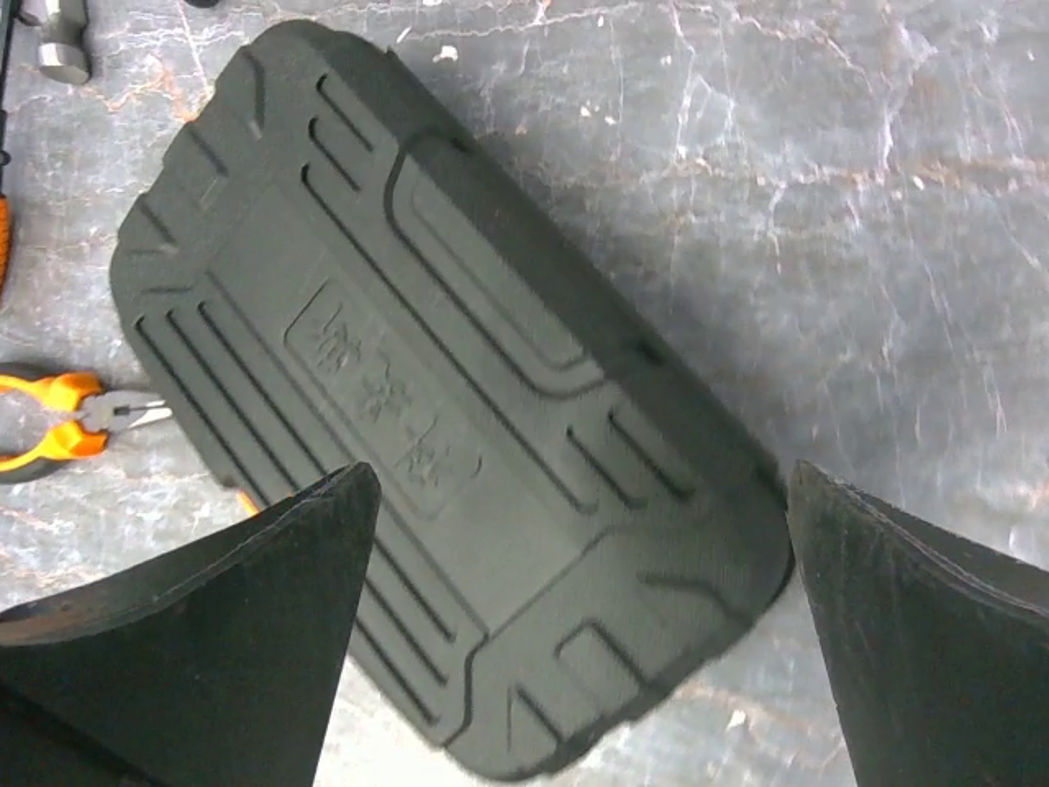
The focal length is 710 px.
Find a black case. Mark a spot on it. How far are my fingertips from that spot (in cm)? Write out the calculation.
Where the fingertips would meet: pixel (581, 478), depth ≈ 14.9 cm
Black case: pixel (374, 320), depth ≈ 21.9 cm
Ahead = object depth - fingertip depth = 21.9 - 14.9 = 7.0 cm
Right of the fingertips ≈ -6.5 cm
Down from the fingertips ≈ -4.1 cm
Distance = √(ahead² + right² + down²) = √(7.0² + (-6.5)² + (-4.1)²) = 10.4 cm
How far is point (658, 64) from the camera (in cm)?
25.4
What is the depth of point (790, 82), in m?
0.24
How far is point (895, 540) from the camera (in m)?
0.10
